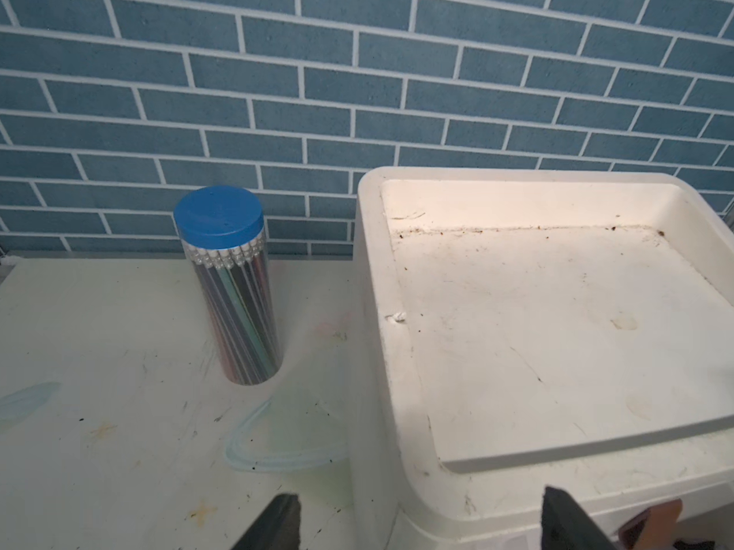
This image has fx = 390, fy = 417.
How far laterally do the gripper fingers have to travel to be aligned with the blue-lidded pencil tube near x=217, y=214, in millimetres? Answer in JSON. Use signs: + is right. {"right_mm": -165}
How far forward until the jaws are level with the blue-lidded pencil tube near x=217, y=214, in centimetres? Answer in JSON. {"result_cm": 24.4}
